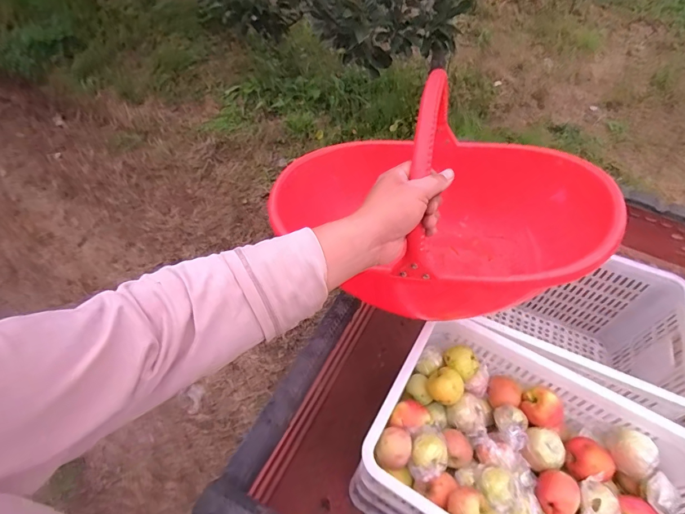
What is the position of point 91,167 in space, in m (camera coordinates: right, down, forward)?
(-1.482, -0.527, 2.314)

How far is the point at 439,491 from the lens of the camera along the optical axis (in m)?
0.662

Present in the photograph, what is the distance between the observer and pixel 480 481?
2.240 ft

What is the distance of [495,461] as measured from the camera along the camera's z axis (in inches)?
27.77

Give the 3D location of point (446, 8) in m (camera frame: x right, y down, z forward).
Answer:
(0.372, -0.886, 1.395)

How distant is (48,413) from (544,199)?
71.5 cm

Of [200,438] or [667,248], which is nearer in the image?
[667,248]

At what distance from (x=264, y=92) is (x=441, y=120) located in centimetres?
222.2

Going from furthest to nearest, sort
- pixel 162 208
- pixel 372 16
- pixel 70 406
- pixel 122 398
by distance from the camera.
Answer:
pixel 162 208, pixel 372 16, pixel 122 398, pixel 70 406

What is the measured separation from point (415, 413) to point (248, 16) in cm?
220.2

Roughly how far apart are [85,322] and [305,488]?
2.355ft

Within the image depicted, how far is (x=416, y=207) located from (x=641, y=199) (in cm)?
72.5

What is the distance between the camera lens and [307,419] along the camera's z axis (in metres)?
0.849

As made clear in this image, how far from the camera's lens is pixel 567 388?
0.757m

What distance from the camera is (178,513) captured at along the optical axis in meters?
1.227

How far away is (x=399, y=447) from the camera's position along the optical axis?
677 millimetres

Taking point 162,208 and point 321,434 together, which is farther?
point 162,208

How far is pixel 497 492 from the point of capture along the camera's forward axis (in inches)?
25.94

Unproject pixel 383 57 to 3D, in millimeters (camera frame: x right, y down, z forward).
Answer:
(156, -765, 1501)

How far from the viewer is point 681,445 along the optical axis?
0.692 meters

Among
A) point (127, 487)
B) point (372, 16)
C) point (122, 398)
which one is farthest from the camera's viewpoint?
point (372, 16)

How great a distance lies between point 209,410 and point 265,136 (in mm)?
1565

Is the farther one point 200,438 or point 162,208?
point 162,208
